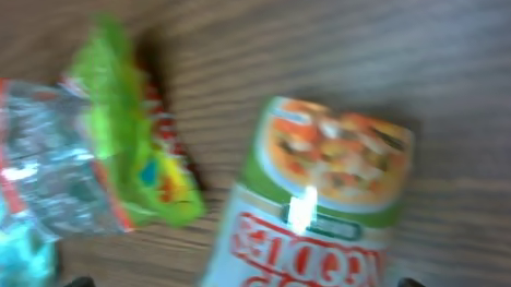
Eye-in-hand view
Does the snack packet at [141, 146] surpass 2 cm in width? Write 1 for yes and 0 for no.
1
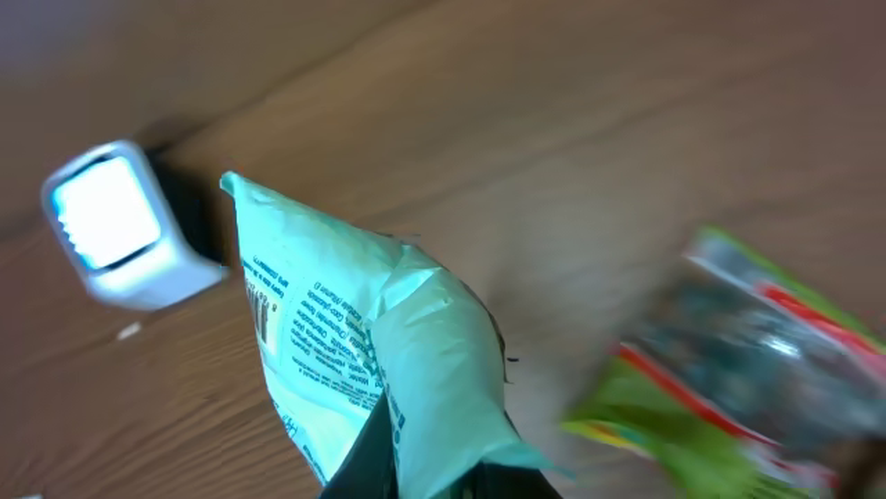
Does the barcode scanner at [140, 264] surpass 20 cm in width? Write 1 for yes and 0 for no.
0
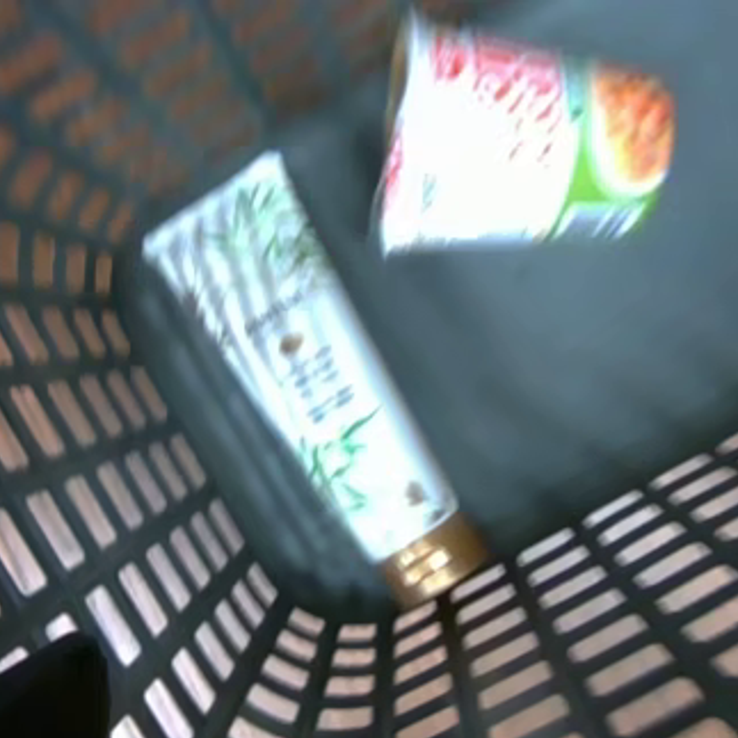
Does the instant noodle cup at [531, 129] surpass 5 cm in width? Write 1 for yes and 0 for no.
1
